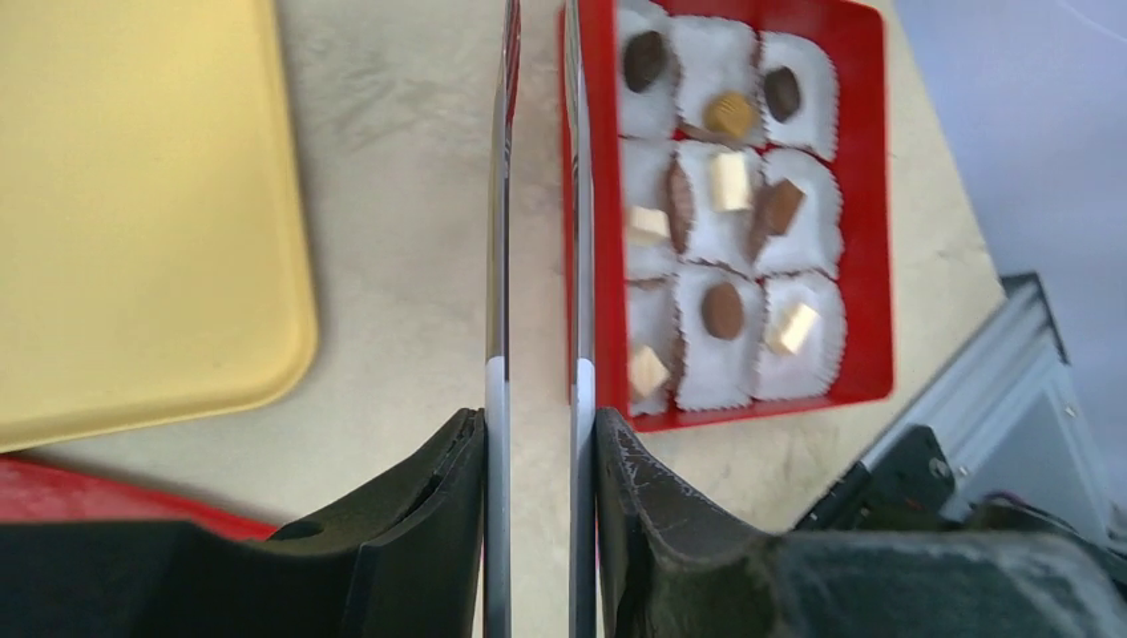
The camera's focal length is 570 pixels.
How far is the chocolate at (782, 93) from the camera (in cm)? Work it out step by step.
Actual size ~ 3.6 cm
Opposite edges: (782, 68), (782, 121)
Size in the image = 121 - 68 = 53 px
Depth = focal length * actual size / size in the image = 570 * 3.6 / 53 = 38.7 cm
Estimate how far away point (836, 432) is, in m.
0.427
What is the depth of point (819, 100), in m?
0.397
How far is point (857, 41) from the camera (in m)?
0.371
